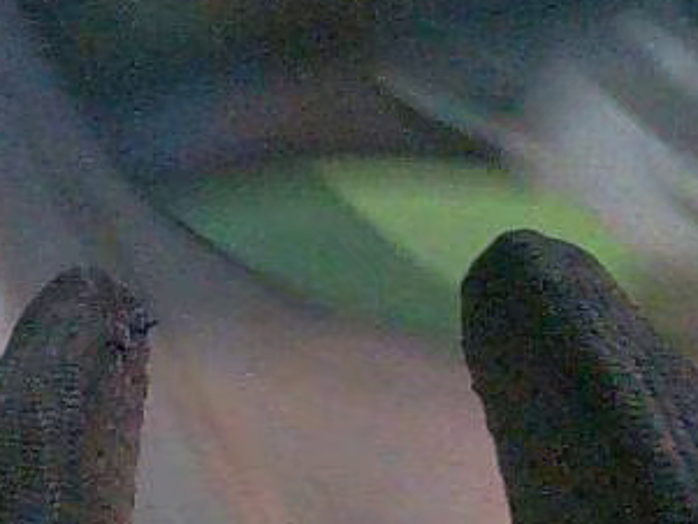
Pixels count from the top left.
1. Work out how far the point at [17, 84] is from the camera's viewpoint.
Depth: 21.0 cm.
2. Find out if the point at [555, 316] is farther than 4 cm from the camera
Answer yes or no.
yes
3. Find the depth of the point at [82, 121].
The depth is 20.0 cm.
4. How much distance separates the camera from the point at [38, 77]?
21.3 cm, roughly.
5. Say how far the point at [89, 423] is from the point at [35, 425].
Straight line: 0.5 cm.
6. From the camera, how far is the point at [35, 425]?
Estimated at 7.0 cm.
